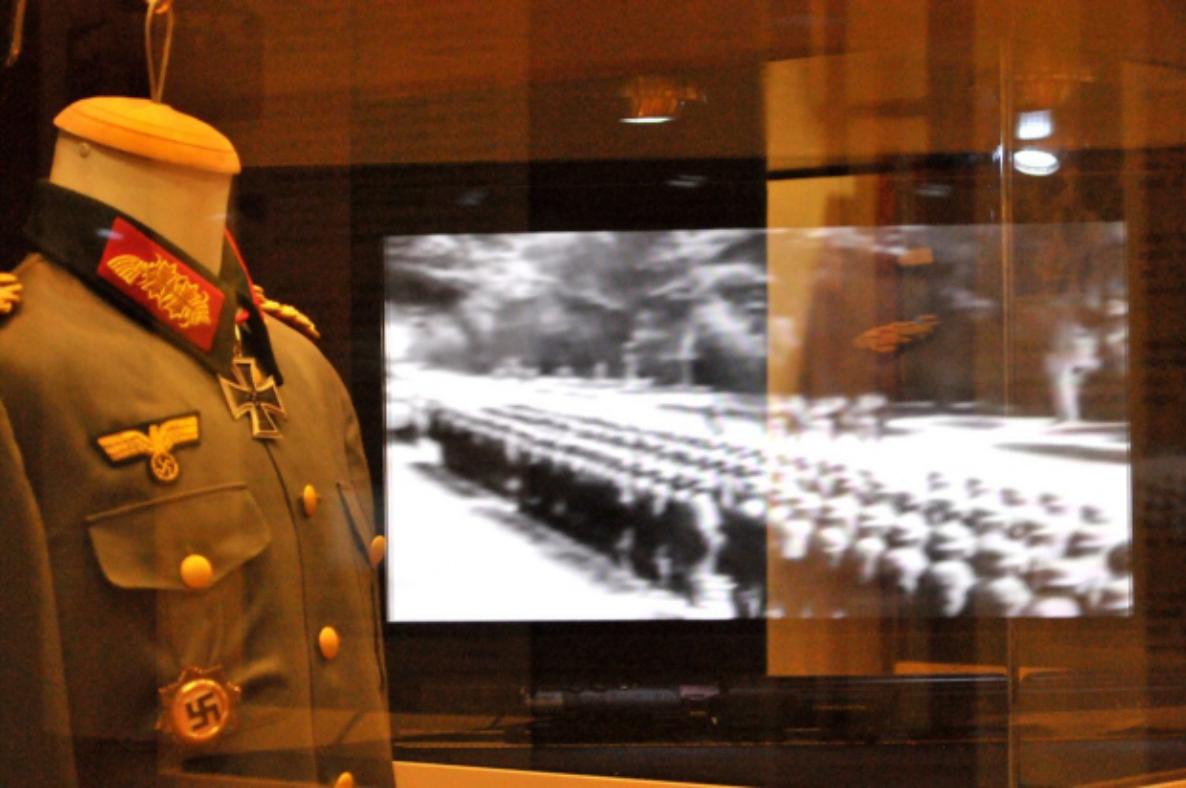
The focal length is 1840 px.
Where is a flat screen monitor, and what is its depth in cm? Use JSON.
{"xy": [756, 423], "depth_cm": 199.4}
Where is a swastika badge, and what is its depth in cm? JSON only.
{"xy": [199, 706], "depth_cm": 145.1}
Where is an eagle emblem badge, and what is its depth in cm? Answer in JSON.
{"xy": [153, 444], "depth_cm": 145.4}
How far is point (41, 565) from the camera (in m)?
1.380
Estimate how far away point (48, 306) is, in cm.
143.6
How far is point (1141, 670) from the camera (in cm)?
220.7
